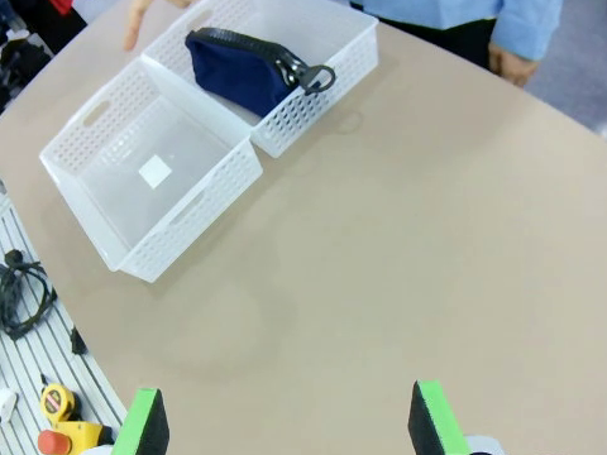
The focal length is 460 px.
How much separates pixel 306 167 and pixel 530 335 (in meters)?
0.308

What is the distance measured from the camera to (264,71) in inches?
20.58

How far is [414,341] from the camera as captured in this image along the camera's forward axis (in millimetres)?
414

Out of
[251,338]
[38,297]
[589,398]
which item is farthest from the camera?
[38,297]

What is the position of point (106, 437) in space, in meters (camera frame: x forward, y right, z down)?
(0.587, -0.290, 0.308)

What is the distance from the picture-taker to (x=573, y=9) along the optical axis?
169.8cm

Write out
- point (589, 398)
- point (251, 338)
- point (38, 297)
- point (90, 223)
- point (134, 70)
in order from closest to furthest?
point (589, 398), point (251, 338), point (90, 223), point (134, 70), point (38, 297)

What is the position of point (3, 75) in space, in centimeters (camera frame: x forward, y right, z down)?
(284.6, -225.4, -121.5)

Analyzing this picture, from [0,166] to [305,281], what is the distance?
0.691m

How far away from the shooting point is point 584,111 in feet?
4.780

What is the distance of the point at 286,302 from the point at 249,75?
0.938 ft

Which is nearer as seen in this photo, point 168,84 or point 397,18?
point 168,84

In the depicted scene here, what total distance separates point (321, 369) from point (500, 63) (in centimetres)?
50.8

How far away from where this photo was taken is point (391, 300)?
0.439 meters

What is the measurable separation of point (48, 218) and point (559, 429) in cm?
72.7

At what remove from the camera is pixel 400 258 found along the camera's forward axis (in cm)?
45.5

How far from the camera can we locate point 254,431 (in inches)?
16.39

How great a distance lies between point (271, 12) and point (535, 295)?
21.97 inches

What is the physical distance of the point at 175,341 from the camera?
0.485 meters

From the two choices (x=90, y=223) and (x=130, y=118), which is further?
(x=130, y=118)

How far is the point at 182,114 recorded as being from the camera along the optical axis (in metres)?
0.645

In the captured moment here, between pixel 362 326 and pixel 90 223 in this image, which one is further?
pixel 90 223

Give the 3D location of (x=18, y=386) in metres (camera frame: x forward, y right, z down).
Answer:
(0.686, -0.517, 0.280)
